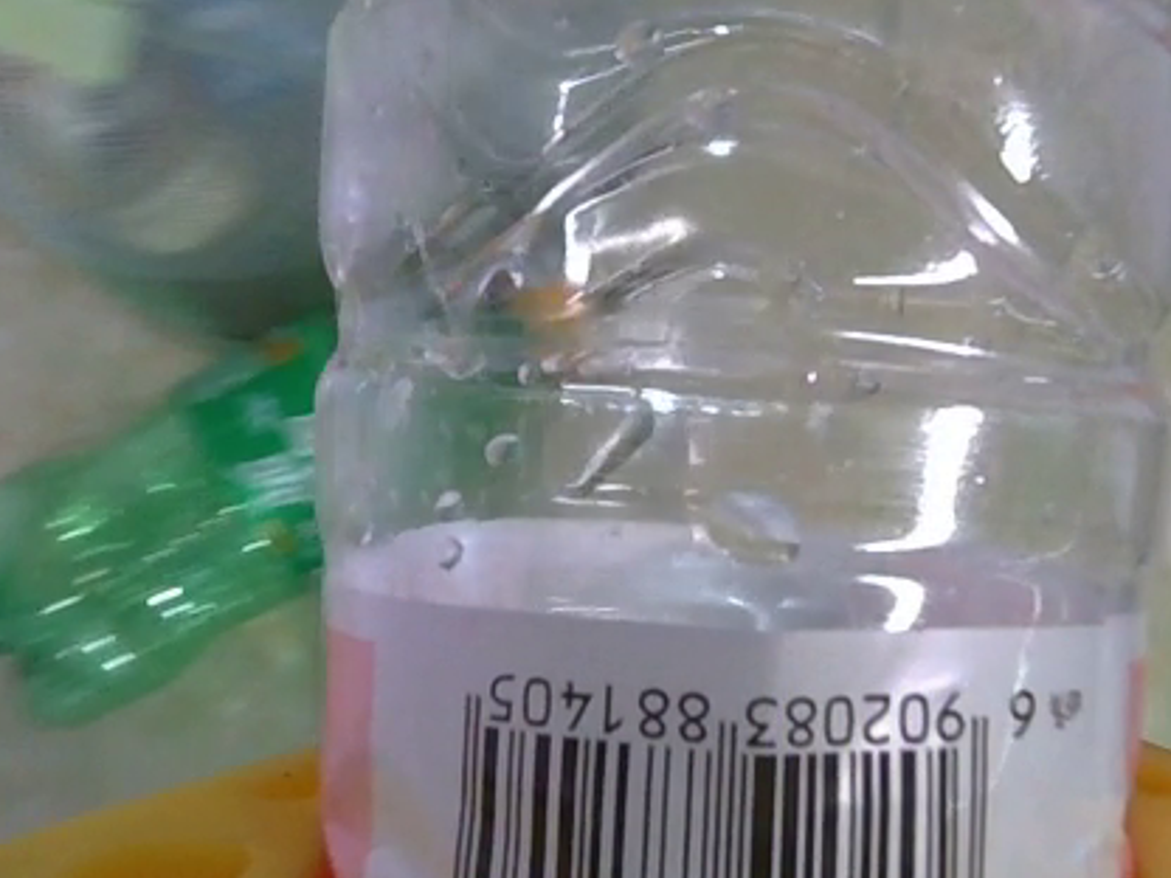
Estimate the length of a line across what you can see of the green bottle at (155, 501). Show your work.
Actual size ≈ 5.2 cm
Opposite edges: (118, 433), (224, 628)
Size in the image = √((224 − 118)² + (628 − 433)²) = 222 px
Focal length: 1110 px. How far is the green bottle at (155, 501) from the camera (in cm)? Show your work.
Depth = focal length × actual size ÷ size in the image = 1110 × 5.2 ÷ 222 = 26.0 cm
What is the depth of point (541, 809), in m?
0.06
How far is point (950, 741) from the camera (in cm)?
6.4
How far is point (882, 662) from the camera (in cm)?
6.3
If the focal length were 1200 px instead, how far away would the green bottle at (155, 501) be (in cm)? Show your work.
Depth = focal length × actual size ÷ size in the image = 1200 × 5.2 ÷ 222 = 28.1 cm
